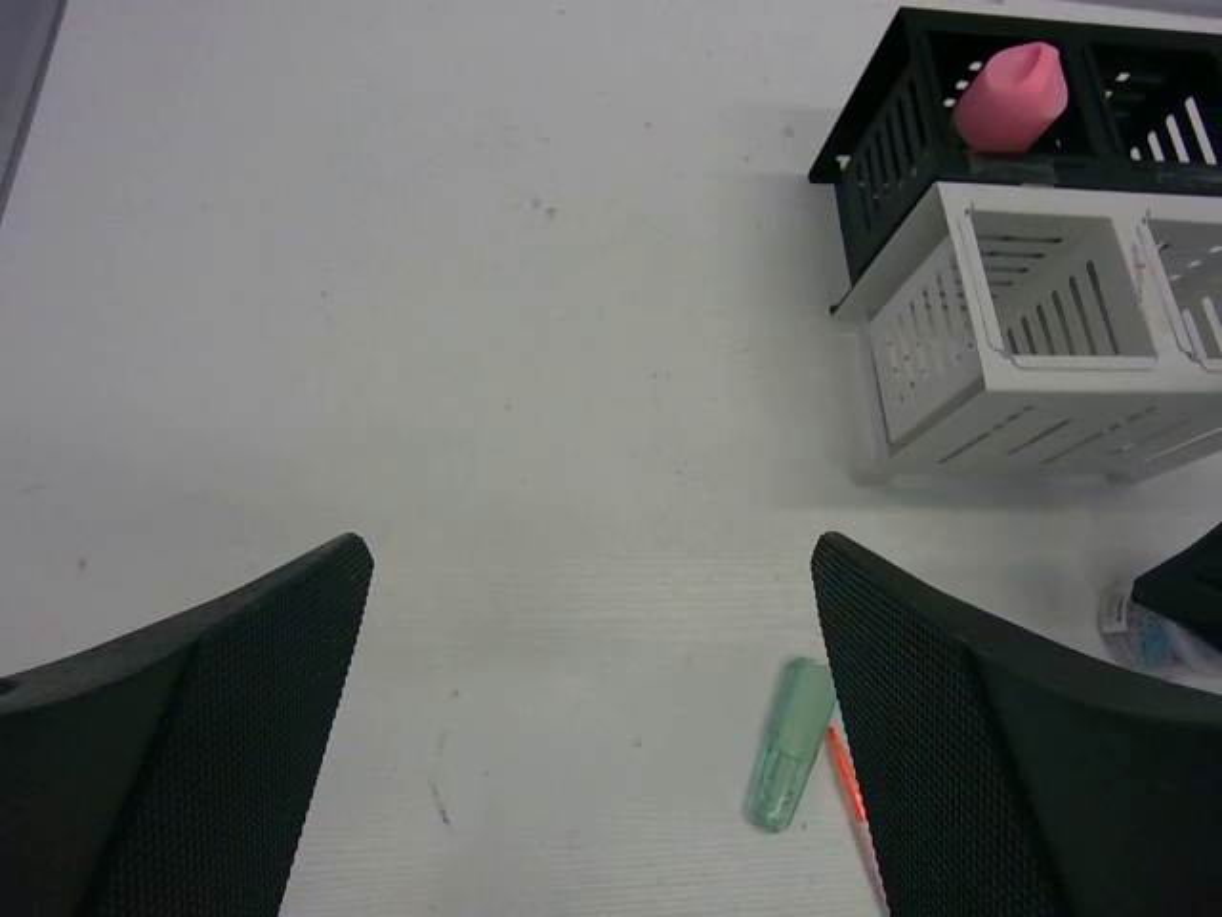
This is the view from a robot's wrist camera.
**Question:** The green marker at column 791, row 746 width in cm? Tell me briefly.
**Answer:** About 2.8cm.

